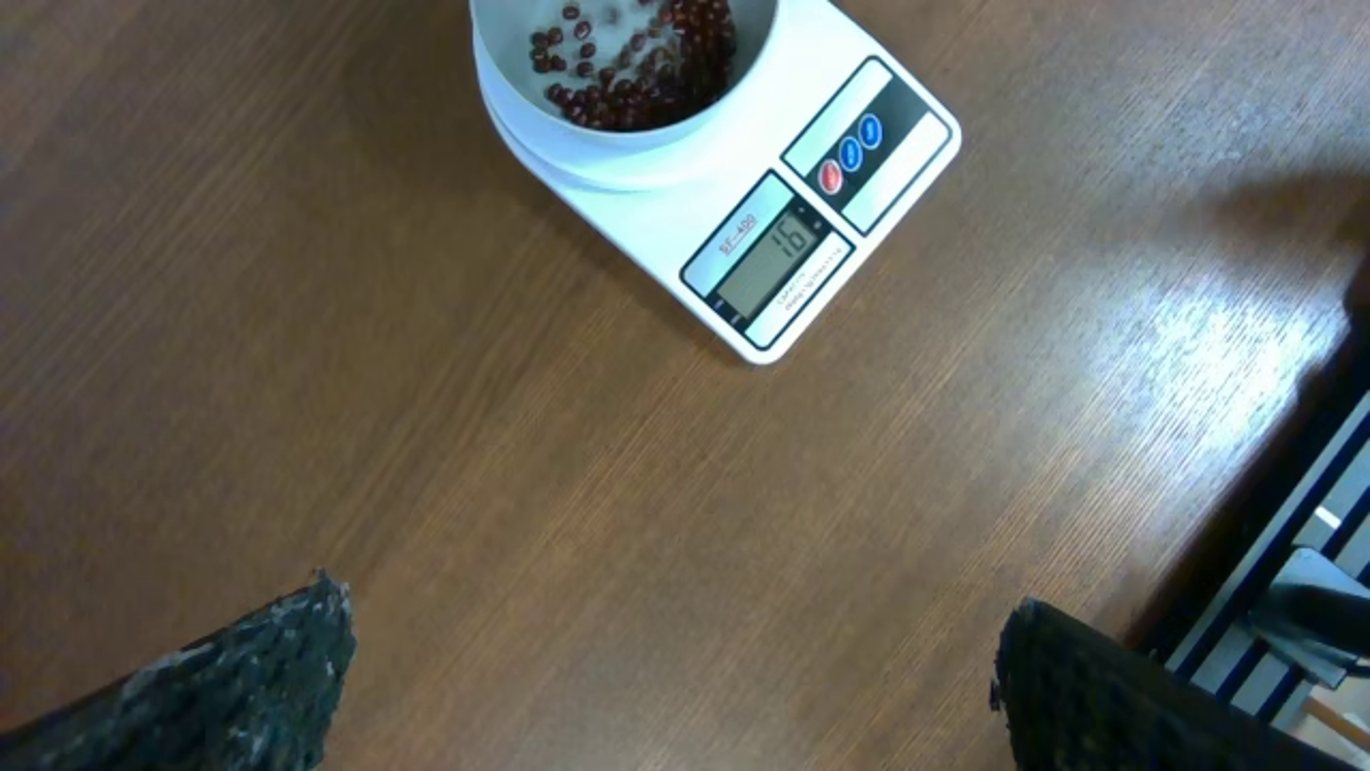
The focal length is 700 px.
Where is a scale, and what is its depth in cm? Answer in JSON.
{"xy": [750, 210], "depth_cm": 32.7}
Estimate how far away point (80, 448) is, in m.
0.348
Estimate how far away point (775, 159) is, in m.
0.327
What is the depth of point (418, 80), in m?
0.354
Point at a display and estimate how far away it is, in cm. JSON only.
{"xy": [786, 243], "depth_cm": 32.9}
